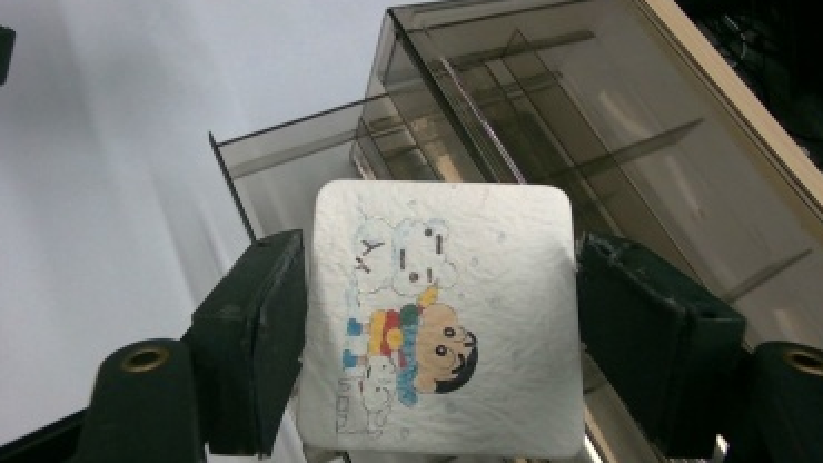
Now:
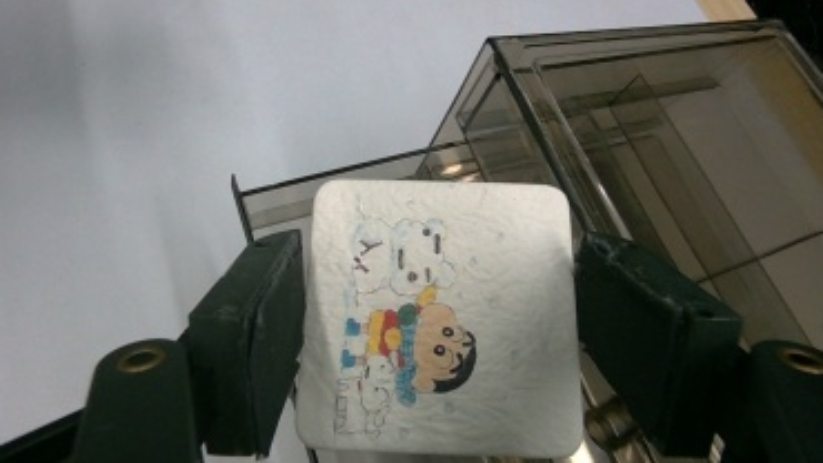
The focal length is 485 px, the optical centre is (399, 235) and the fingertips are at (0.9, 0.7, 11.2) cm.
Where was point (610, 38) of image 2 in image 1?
[483, 3]
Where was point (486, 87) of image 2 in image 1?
[391, 48]
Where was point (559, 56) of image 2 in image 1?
[445, 18]
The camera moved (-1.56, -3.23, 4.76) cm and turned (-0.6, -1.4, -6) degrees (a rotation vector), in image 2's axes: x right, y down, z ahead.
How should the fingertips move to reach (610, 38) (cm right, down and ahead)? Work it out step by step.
Match in image 1: (483, 3)
Lens distortion: small
With the camera's turn undone = (483, 3) rotated by (0.6, 1.4, 6) degrees = (520, 6)
Disparity in x = 520 − 610 = -90 px
Pixels from centre = 520 − 399 = 121 px
Depth = (focal length × move right − pixels from centre × move ahead) ÷ disparity = (485 × (-1.56) − 121 × 4.76) ÷ (-90) = (-756.6 − 575.96) ÷ (-90) = -1332.56 ÷ (-90) = 14.8 cm
Right of the camera = (x − centre x) × depth ÷ focal length = (610 − 399) × 14.8 ÷ 485 = 6.4 cm
Down from the camera = (y − centre y) × depth ÷ focal length = (38 − 235) × 14.8 ÷ 485 = -6.0 cm
Offset = (right, down, depth) − fingertips = (6.4, -6.0, 14.8) − (0.9, 0.7, 11.2) = (5.5, -6.7, 3.6) cm
Would closing now pinch that exact spot? no
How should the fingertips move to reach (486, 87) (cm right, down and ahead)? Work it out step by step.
Match in image 1: (391, 48)
Lens distortion: small
With the camera's turn undone = (391, 48) rotated by (0.6, 1.4, 6) degrees = (423, 43)
Disparity in x = 423 − 486 = -63 px
Pixels from centre = 423 − 399 = 24 px
Depth = (focal length × move right − pixels from centre × move ahead) ÷ disparity = (485 × (-1.56) − 24 × 4.76) ÷ (-63) = (-756.6 − 114.24) ÷ (-63) = -870.84 ÷ (-63) = 13.8 cm
Right of the camera = (x − centre x) × depth ÷ focal length = (486 − 399) × 13.8 ÷ 485 = 2.5 cm
Down from the camera = (y − centre y) × depth ÷ focal length = (87 − 235) × 13.8 ÷ 485 = -4.2 cm
Offset = (right, down, depth) − fingertips = (2.5, -4.2, 13.8) − (0.9, 0.7, 11.2) = (1.6, -4.9, 2.6) cm
Would closing now pinch that exact spot? no
